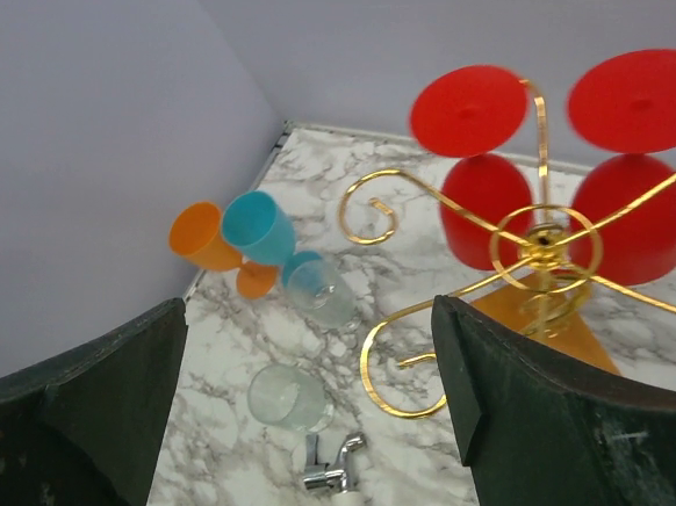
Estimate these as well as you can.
[request] Give the depth of pixel (x=436, y=173) relative to the camera.
A) 45 cm
B) 71 cm
[reply] B
[request] Give the depth of pixel (x=202, y=461) relative to the camera.
A) 201 cm
B) 63 cm
C) 93 cm
D) 137 cm
[reply] B
[request] Give the depth of pixel (x=626, y=186) relative to the camera.
A) 67 cm
B) 31 cm
C) 144 cm
[reply] B
